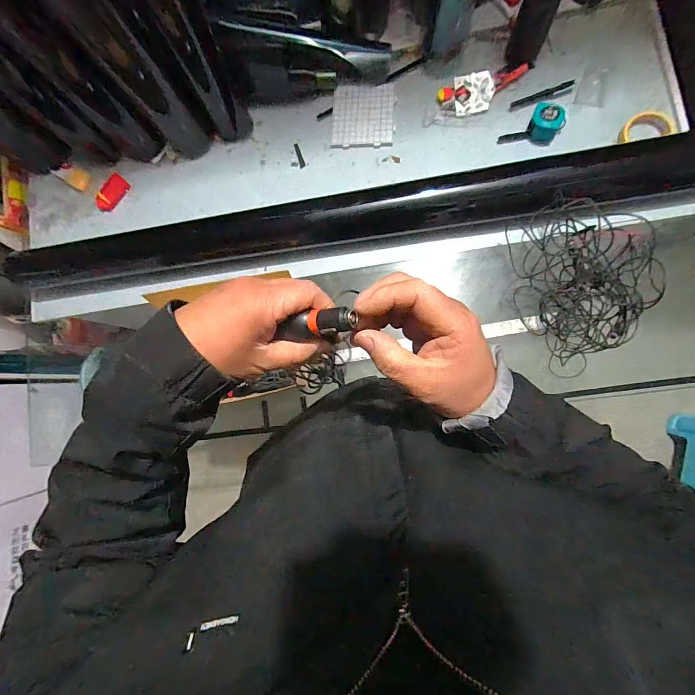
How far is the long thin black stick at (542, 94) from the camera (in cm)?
78.1
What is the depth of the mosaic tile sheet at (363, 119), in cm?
82.2
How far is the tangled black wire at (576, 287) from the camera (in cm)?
68.7
